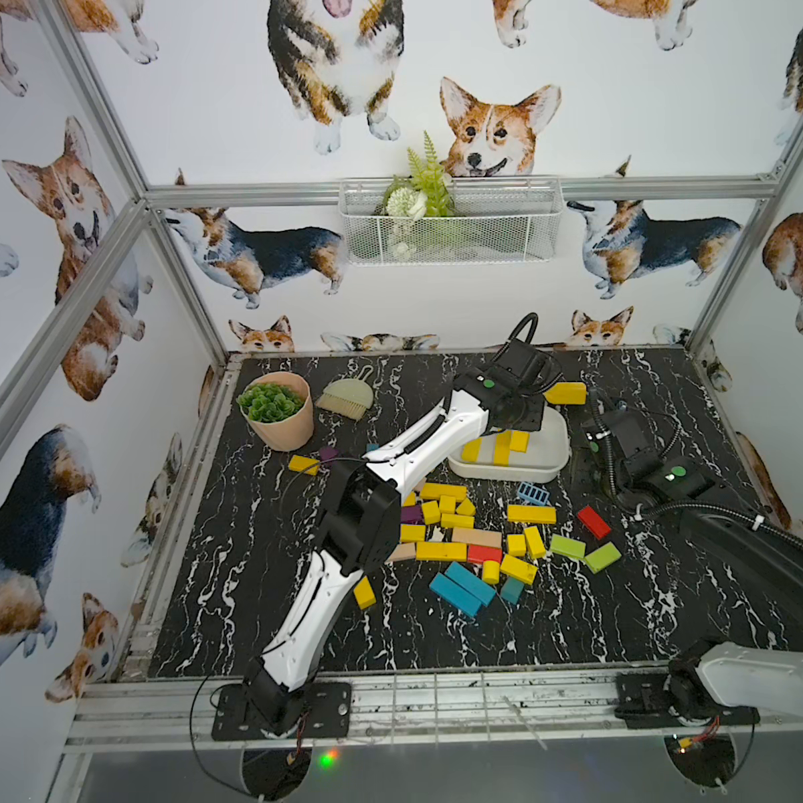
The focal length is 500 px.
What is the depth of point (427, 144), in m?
0.799
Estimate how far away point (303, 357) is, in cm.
125.2
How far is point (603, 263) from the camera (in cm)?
110.5
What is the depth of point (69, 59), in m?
0.753
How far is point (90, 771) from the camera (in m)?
0.714
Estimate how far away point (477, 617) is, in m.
0.843
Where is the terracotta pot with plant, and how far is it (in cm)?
(278, 408), 96.9 cm
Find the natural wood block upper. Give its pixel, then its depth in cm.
(482, 538), 92.3 cm
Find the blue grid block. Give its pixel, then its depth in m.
(534, 496), 0.970 m
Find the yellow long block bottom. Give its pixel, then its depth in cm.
(425, 551), 91.0 cm
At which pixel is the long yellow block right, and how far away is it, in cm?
(516, 514), 95.4 cm
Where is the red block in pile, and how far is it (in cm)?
(478, 553), 90.0 cm
